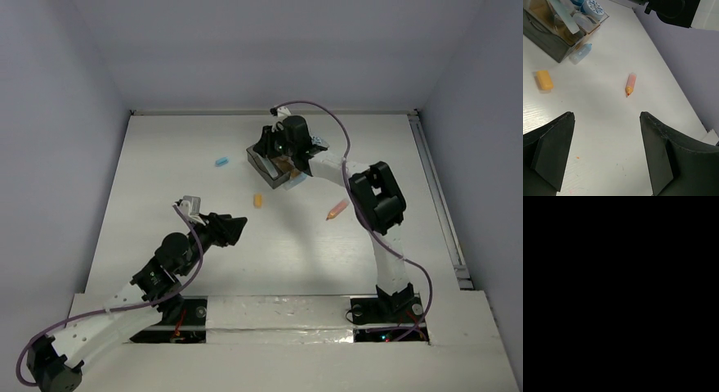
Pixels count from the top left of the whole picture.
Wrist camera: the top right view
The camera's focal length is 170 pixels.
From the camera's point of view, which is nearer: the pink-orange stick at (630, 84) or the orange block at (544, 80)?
the orange block
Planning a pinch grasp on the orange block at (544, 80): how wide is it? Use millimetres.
24 mm
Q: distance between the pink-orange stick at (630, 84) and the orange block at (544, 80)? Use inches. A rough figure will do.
10 in
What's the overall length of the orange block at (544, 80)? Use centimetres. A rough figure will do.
4 cm
